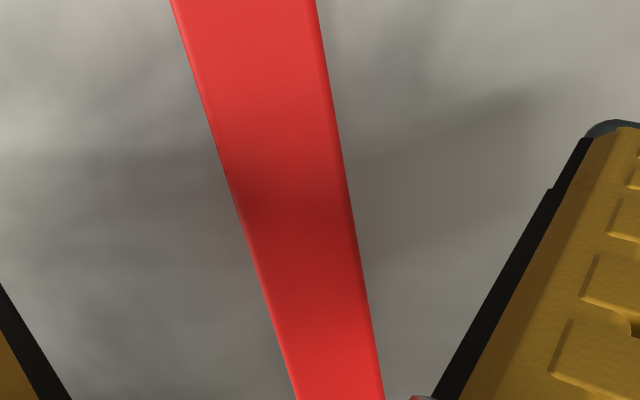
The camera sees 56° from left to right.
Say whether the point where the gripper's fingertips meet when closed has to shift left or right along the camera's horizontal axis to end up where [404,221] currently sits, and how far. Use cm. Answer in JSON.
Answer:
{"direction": "right", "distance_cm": 3.0}

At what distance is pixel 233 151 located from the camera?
4.52 inches

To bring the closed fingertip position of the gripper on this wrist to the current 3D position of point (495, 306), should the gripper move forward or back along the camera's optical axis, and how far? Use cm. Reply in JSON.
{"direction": "back", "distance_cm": 4.2}

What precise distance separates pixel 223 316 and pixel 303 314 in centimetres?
4.1

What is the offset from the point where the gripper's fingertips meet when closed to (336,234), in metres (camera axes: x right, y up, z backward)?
(0.012, -0.001, -0.010)

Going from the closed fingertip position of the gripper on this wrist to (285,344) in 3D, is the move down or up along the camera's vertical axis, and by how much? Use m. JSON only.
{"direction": "down", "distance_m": 0.029}

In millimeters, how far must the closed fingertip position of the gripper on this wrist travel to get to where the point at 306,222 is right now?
10

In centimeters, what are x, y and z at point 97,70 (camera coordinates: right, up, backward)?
(-4.8, 2.8, -12.9)

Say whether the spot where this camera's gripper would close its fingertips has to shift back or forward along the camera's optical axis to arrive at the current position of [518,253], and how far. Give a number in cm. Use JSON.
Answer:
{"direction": "back", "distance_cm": 3.4}

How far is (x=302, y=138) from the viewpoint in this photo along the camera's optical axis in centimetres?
11.4

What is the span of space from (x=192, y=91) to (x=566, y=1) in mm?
83

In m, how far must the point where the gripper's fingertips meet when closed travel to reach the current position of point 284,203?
0.008

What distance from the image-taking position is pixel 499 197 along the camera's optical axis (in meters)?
0.155

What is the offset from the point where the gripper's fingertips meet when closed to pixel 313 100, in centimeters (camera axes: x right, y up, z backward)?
(0.7, 2.5, 0.8)

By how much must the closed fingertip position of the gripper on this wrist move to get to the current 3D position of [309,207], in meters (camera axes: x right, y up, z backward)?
(0.006, 0.005, -0.006)

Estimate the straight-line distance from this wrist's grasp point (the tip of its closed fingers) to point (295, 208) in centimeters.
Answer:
0.8

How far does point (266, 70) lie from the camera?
106 mm

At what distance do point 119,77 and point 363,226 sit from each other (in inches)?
2.78

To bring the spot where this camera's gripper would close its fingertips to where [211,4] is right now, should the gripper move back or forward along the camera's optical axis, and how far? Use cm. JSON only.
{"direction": "back", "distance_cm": 2.0}

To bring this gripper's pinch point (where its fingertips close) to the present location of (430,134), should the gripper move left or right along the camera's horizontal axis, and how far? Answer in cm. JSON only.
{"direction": "right", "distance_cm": 3.4}
